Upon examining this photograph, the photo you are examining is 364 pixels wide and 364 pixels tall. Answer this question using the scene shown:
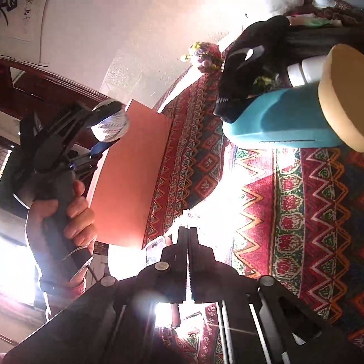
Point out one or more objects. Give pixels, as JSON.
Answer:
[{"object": "tan cork-like cap", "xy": [359, 97]}]

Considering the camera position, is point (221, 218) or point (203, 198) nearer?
point (221, 218)

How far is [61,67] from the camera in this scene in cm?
69.3

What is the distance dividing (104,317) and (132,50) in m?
0.89

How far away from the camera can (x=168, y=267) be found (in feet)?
0.26

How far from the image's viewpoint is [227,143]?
231 mm

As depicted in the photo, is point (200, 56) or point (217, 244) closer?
point (217, 244)

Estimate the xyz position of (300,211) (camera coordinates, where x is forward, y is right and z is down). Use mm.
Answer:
(117, 97, 24)

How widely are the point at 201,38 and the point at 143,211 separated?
0.67 meters

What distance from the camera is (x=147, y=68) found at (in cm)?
71.0

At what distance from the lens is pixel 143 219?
376 millimetres

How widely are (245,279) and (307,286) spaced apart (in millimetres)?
70

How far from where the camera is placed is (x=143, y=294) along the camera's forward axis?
61 millimetres

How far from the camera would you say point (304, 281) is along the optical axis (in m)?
0.09

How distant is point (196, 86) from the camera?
0.41 metres

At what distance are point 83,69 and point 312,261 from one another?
45.55 inches

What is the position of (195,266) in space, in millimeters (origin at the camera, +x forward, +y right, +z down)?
(82, 7, 43)

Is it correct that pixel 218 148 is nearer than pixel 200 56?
Yes
